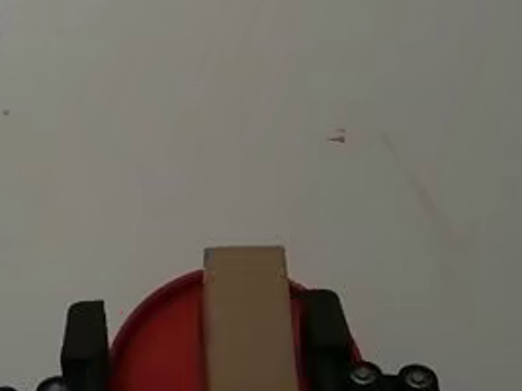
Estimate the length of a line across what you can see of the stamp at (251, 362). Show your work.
Actual size ≈ 1.8 cm
Edge pixels: (206, 366), (296, 360)
Apparent size = sqrt((296 - 206)^2 + (366 - 360)^2) = 90 px
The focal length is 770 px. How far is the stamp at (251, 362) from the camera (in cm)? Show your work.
Depth = focal length * actual size / apparent size = 770 * 1.8 / 90 = 15.4 cm
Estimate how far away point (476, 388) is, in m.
0.191
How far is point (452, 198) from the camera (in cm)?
22.1
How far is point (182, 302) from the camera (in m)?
0.176
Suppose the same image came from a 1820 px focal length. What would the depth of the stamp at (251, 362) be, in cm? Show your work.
Depth = focal length * actual size / apparent size = 1820 * 1.8 / 90 = 36.4 cm
